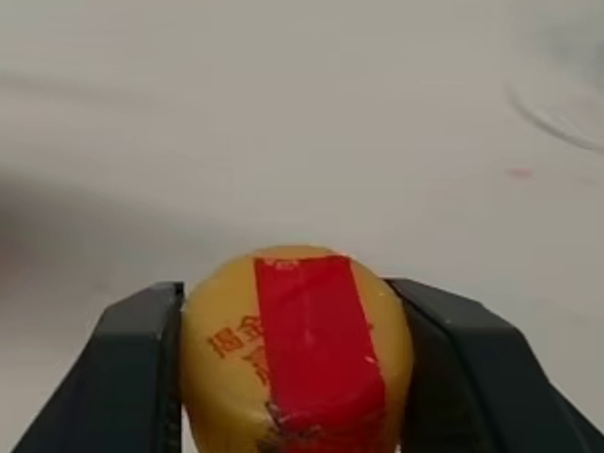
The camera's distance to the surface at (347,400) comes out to 8 centimetres.
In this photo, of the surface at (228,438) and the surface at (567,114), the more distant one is the surface at (567,114).
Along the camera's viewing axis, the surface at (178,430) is 8 centimetres out.
